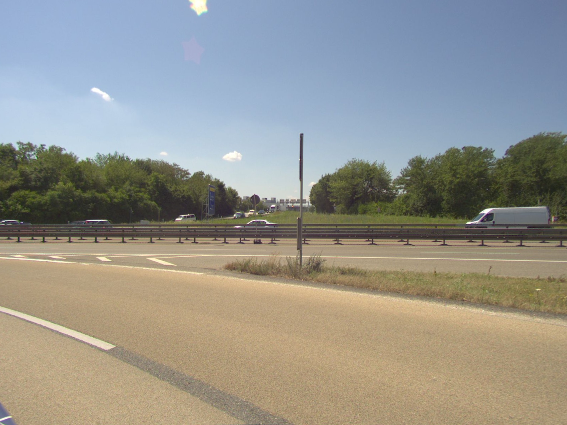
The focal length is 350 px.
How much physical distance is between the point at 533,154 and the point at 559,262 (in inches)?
2354

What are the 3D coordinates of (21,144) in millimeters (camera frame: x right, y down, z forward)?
(-56768, -14332, 72555)

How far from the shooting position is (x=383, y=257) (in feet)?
41.8

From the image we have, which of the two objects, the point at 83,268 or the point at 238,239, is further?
the point at 238,239

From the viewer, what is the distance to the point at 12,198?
62.4m

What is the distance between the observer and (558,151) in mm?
55818

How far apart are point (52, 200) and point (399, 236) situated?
66.3m

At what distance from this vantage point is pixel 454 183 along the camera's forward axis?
211 ft

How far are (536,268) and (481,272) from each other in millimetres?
1886

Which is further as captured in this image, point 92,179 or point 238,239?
point 92,179

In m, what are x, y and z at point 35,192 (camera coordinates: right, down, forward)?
(-47.92, -3.69, 64.81)

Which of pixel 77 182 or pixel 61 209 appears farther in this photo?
pixel 77 182

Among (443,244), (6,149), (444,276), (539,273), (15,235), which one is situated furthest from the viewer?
(6,149)

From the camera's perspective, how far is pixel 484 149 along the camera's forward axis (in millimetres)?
70072

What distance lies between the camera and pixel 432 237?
2068cm

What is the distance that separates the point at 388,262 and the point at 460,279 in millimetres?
3341

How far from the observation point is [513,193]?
6250 centimetres

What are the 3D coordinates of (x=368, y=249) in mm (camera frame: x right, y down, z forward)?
(4167, 1762, 17805)

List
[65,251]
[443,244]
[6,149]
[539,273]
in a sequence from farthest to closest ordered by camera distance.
[6,149] → [443,244] → [65,251] → [539,273]

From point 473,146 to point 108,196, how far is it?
248 ft

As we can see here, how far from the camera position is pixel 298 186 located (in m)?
8.44

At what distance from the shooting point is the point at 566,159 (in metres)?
55.8

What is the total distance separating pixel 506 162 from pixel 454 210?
11247 millimetres
